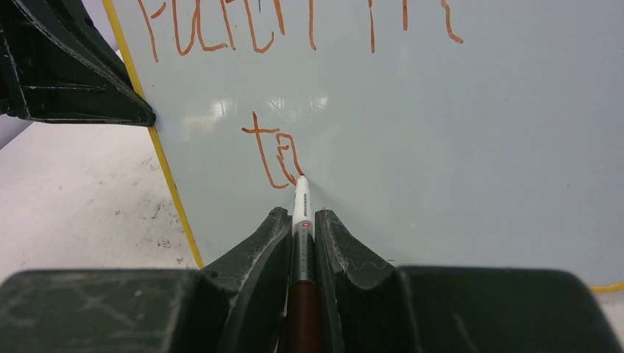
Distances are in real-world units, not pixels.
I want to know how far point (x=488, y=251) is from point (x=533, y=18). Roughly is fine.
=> 154 mm
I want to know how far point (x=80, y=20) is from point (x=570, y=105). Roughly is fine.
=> 321 mm
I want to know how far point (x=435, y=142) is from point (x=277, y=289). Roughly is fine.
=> 161 mm
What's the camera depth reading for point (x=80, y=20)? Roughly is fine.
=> 221 mm
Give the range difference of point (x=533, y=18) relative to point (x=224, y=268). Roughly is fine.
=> 89 mm
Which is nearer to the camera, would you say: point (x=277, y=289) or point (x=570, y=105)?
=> point (x=277, y=289)
